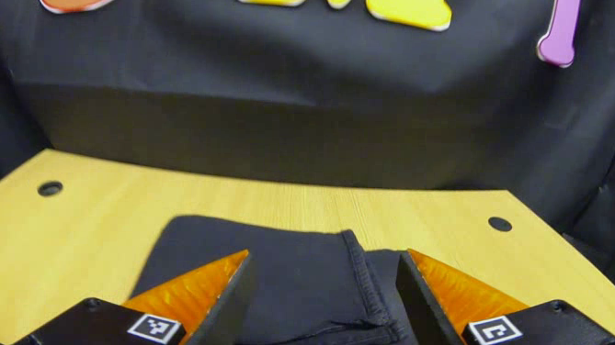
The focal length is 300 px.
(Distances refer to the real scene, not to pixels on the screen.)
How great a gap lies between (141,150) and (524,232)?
2.476 ft

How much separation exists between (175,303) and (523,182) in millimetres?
737

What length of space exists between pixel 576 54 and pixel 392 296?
655mm

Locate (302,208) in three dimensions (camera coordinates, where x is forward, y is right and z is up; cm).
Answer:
(50.8, -0.9, -7.3)

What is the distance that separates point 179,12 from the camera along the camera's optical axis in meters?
0.33

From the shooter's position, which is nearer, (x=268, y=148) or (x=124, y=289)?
(x=124, y=289)

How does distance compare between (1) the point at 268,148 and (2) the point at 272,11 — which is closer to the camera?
(2) the point at 272,11

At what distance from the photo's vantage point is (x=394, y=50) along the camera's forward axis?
376 mm

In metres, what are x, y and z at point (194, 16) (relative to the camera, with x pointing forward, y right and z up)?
(0.338, -0.169, 0.244)

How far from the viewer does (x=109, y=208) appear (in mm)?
425

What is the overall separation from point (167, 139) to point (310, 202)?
0.28 metres

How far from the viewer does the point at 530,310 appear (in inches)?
2.49

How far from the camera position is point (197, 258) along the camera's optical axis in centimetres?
36.0

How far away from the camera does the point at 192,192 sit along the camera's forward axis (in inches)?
20.13

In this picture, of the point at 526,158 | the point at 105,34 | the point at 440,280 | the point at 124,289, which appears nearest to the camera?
the point at 440,280

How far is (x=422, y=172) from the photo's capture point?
0.52 meters

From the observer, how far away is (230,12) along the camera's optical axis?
0.34m
